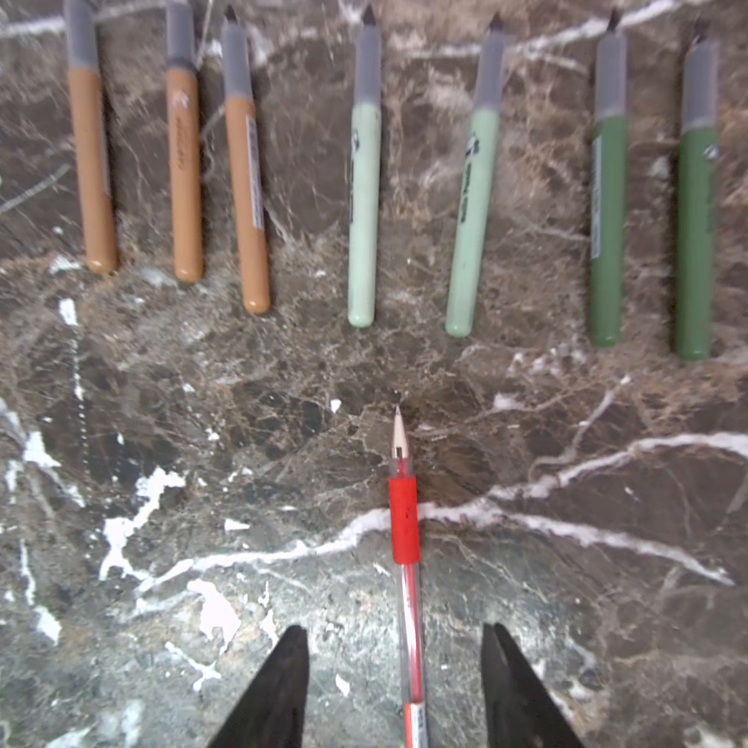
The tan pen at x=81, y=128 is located 21.3 cm from the end effector's fingertips.
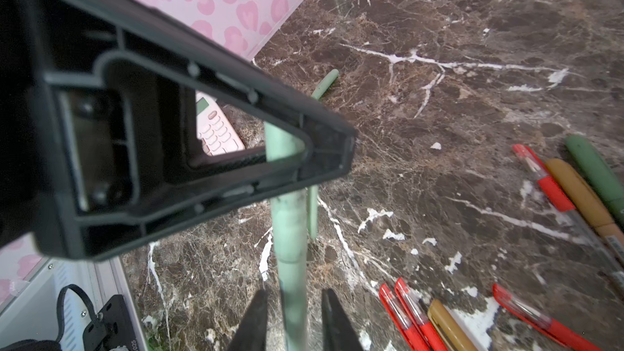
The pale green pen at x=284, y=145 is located 5.8 cm from the end effector's fingertips.
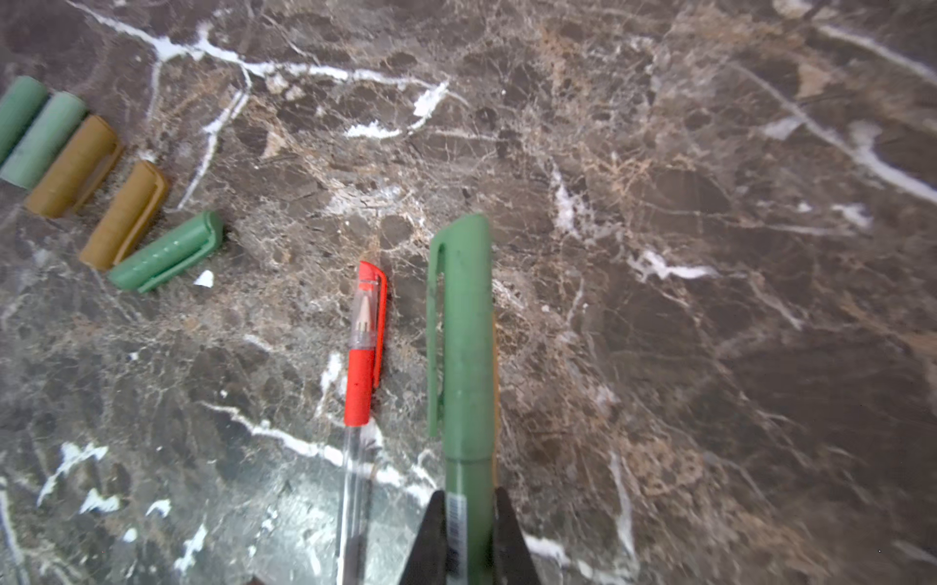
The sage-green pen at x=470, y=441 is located 2.5 cm from the end effector's fingertips.
